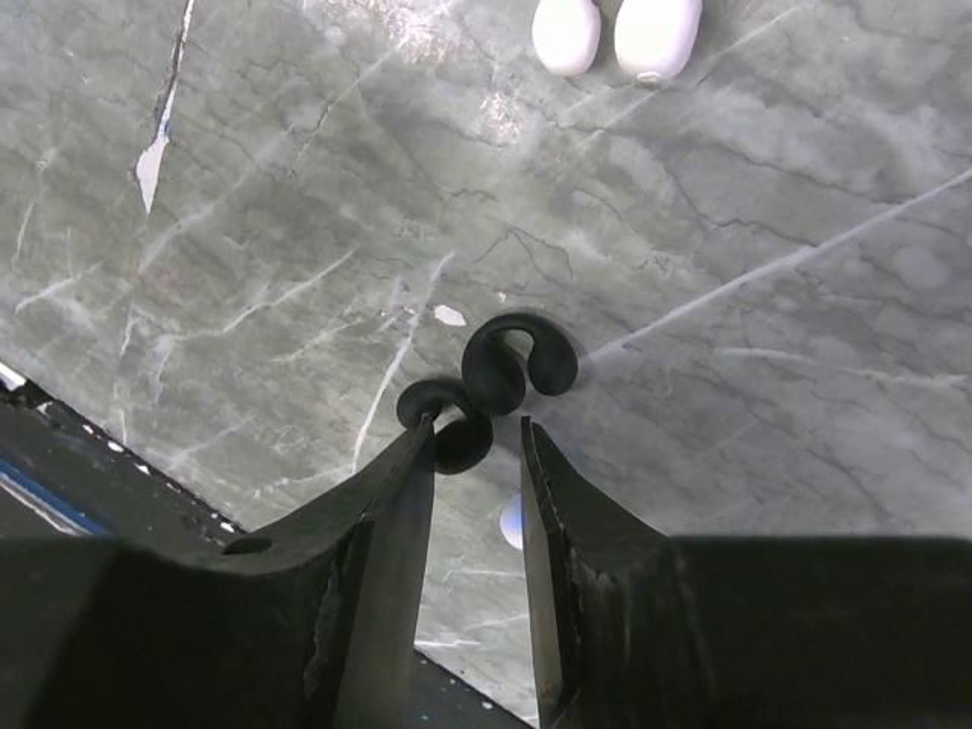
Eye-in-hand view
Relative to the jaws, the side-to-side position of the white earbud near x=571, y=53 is 0.018 m right.
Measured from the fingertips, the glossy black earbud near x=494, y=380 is 0.016 m away.
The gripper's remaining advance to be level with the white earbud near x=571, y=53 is 0.025 m.
